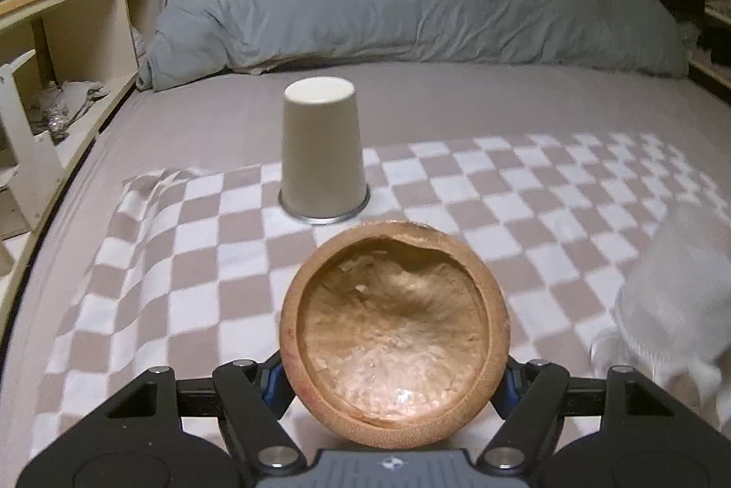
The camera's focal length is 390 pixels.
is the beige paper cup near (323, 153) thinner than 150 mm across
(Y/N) Y.
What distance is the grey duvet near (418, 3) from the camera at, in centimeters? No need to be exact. 82
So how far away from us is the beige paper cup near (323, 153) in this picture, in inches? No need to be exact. 11
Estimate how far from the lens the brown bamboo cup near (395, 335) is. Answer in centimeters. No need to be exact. 12
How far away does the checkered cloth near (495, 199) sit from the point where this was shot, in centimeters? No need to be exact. 36
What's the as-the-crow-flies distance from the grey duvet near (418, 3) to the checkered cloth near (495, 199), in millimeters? 741
